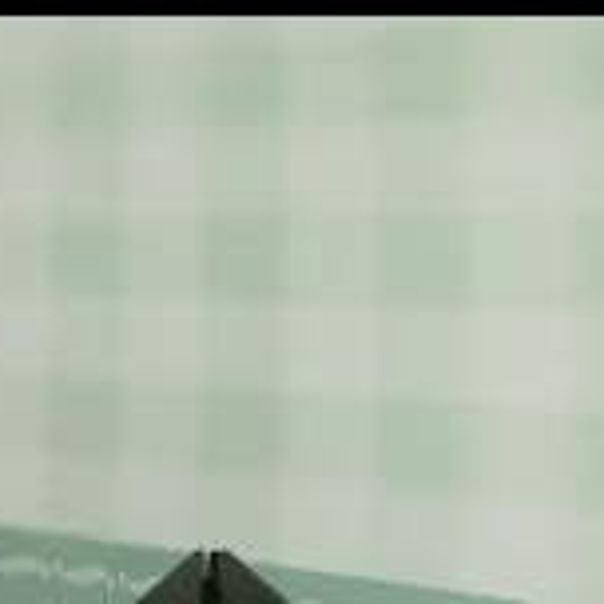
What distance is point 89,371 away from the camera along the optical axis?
449 millimetres

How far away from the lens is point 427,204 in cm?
41.2

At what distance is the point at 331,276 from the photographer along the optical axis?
421mm

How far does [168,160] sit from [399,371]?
0.486 ft

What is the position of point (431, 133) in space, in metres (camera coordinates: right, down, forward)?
(0.055, -0.072, 0.413)

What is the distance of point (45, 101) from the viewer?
0.458 meters

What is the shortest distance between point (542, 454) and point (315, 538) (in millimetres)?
106

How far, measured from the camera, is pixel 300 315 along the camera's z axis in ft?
1.393

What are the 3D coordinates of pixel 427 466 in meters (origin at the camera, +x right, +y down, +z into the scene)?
(0.055, 0.073, 0.406)

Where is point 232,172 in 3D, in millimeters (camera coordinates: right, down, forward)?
(-33, -60, 433)

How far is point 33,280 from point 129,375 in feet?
0.233

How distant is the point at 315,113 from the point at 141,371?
0.147 meters

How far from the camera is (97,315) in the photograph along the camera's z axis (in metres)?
0.448

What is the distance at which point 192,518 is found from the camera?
0.430m

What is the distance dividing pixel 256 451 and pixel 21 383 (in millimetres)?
130

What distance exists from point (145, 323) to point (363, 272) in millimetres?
110

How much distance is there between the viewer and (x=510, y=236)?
15.94 inches

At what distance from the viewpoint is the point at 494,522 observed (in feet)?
1.297
